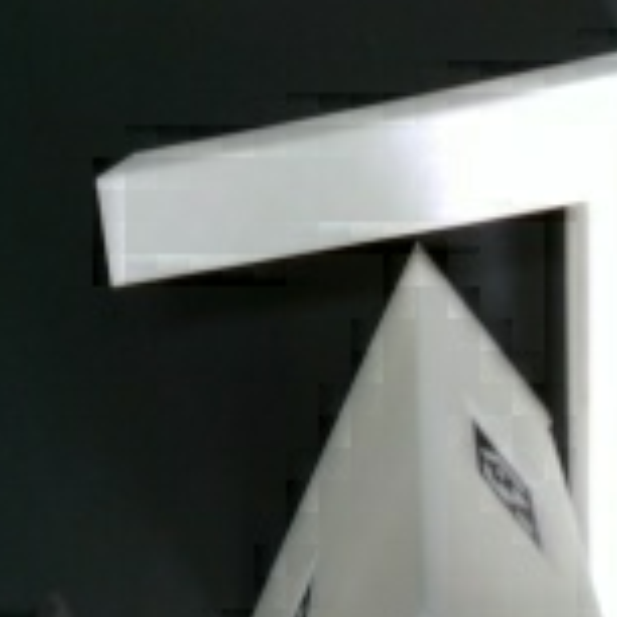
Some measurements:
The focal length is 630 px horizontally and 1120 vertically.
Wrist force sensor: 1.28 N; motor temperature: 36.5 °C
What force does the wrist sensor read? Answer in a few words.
1.28 N
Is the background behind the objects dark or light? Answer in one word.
Dark
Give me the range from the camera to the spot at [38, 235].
24.6 centimetres from the camera.
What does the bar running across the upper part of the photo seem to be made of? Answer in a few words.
Smooth plastic or painted material
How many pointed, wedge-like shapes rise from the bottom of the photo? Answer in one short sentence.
There is one pointed shape.
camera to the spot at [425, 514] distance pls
Estimated at 11.5 centimetres.
